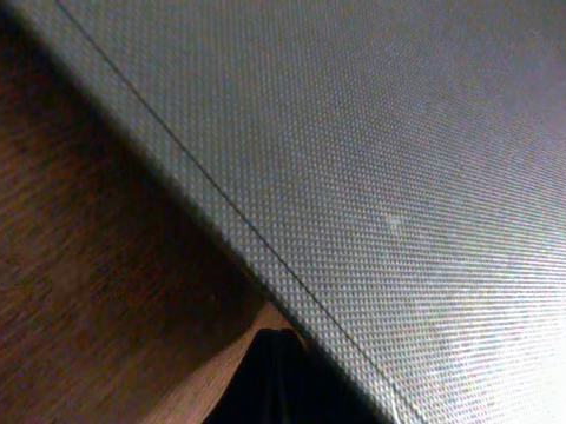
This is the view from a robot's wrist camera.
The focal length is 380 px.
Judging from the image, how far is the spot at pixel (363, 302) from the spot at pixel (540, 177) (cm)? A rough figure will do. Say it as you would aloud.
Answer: eight centimetres
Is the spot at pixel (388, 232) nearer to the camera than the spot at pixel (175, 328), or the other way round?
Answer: the spot at pixel (388, 232)
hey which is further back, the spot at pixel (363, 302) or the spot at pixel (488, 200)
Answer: the spot at pixel (488, 200)
